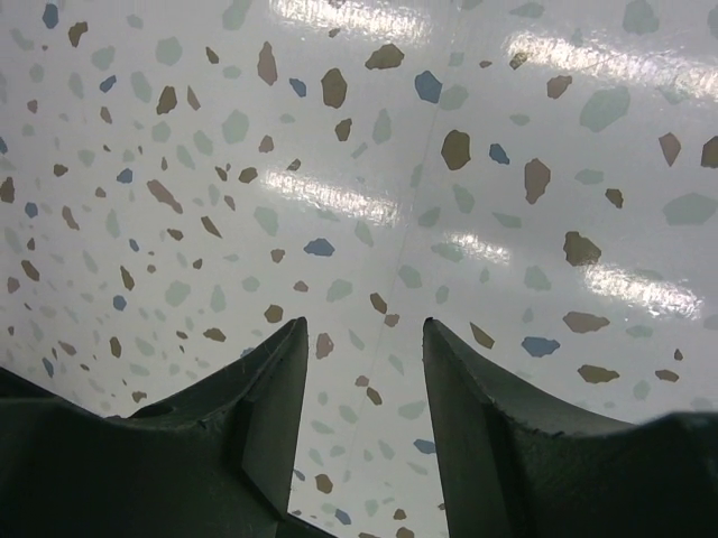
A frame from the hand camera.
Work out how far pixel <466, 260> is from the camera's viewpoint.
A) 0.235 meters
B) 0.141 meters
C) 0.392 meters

A

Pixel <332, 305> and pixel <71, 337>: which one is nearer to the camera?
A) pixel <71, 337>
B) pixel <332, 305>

B

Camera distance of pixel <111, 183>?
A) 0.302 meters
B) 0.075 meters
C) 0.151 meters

A

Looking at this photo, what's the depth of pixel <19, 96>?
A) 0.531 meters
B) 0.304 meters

B

